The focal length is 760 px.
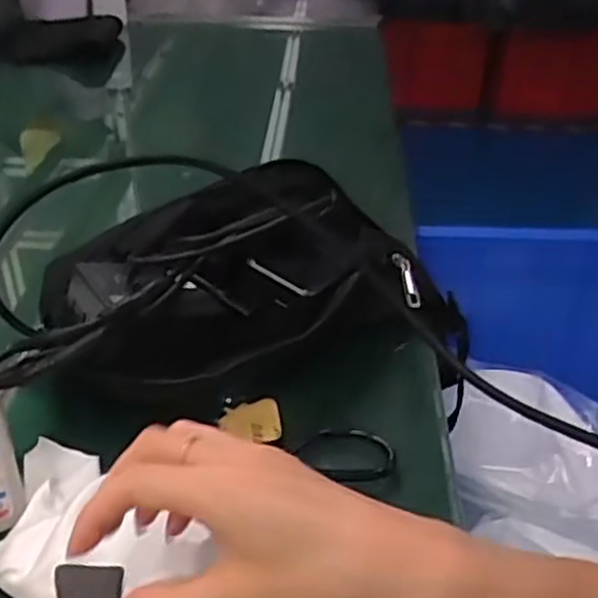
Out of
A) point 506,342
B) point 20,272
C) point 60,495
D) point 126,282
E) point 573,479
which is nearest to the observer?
point 60,495

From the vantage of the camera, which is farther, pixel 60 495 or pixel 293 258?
pixel 293 258

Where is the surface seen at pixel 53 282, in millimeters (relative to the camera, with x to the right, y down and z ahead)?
(-177, -12, 548)

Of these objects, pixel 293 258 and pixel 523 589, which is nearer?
pixel 523 589

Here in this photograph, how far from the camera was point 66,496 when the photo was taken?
410 mm

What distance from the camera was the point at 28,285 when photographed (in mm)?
1528

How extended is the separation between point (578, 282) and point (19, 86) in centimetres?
93.6

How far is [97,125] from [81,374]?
0.99 meters

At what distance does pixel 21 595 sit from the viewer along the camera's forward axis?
0.36 meters

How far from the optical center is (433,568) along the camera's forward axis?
0.29m

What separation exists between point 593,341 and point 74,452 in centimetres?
62.6

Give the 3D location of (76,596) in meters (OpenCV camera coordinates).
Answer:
(-0.102, 0.136, 0.351)

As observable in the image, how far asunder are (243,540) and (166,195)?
1.28 metres

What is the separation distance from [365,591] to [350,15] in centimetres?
269.1

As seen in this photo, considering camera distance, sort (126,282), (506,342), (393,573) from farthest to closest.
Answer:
1. (506,342)
2. (126,282)
3. (393,573)

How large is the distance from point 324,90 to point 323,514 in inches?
62.52

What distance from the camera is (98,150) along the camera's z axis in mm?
1432

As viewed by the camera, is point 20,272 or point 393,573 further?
point 20,272

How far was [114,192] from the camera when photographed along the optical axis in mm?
1619

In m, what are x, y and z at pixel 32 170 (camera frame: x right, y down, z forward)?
(-0.495, -0.239, 1.410)

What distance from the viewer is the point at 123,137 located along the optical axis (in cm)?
143.8

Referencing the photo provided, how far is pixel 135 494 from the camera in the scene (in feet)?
1.00

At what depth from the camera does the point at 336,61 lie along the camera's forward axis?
5.275 ft
